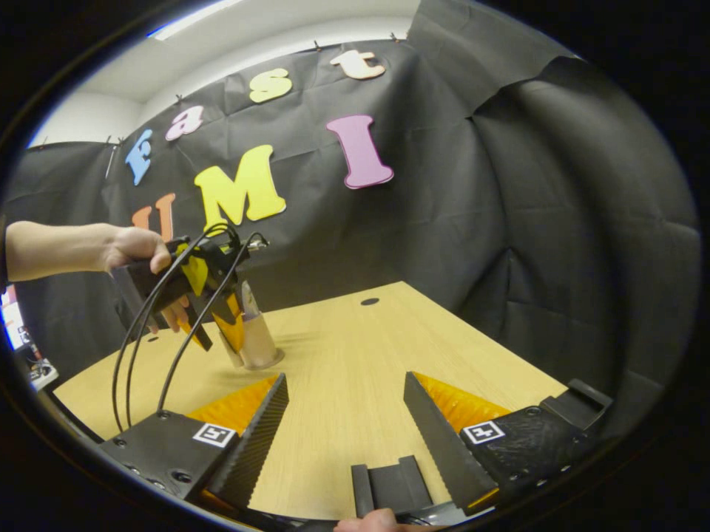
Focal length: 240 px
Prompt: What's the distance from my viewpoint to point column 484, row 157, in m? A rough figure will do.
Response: 0.64

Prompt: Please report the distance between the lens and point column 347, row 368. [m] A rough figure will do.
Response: 0.34

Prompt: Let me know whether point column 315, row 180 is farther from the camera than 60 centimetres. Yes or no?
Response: Yes

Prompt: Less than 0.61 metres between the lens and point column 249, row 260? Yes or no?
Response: No

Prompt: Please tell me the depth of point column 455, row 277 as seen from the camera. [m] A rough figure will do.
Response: 0.73

